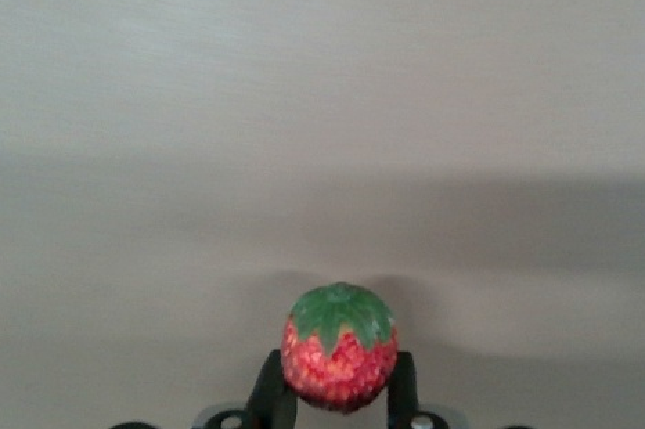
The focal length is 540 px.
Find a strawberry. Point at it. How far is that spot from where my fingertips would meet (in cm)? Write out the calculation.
Where the fingertips would meet: pixel (343, 383), depth ≈ 16.4 cm
Strawberry: pixel (339, 346), depth ≈ 13.3 cm
Forward = object depth - fingertip depth = 13.3 - 16.4 = -3.1 cm
Right of the fingertips ≈ 0.1 cm
Down from the fingertips ≈ -2.1 cm
Total distance = sqrt(forward^2 + right^2 + down^2) = sqrt((-3.1)^2 + 0.1^2 + (-2.1)^2) = 3.7 cm
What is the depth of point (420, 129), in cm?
16.6
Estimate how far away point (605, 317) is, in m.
0.171
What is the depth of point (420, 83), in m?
0.164
